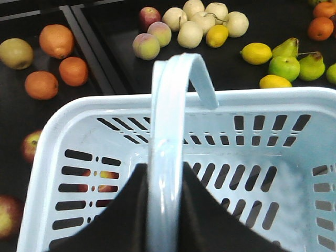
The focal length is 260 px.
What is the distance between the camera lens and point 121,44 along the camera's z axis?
835 millimetres

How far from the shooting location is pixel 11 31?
2.626ft

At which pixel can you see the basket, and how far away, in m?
(273, 96), 0.199 m

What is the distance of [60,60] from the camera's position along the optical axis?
76.7cm

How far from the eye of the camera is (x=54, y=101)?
0.664m

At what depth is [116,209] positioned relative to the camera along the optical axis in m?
0.082

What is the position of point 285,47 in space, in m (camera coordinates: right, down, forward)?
(0.352, -0.192, 0.750)

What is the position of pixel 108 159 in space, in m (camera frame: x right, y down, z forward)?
(-0.069, 0.056, 0.324)

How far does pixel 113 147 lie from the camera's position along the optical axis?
1.048 ft

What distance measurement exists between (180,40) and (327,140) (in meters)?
0.635

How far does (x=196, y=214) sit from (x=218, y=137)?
0.692ft

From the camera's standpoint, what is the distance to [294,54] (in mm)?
744

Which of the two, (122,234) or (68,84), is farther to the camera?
(68,84)

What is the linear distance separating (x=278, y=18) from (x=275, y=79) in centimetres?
43.0

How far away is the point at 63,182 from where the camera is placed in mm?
249

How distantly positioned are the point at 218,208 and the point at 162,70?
2.47 inches

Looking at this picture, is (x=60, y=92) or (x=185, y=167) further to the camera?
(x=60, y=92)

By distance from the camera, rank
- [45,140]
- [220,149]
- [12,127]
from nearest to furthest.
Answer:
1. [45,140]
2. [220,149]
3. [12,127]
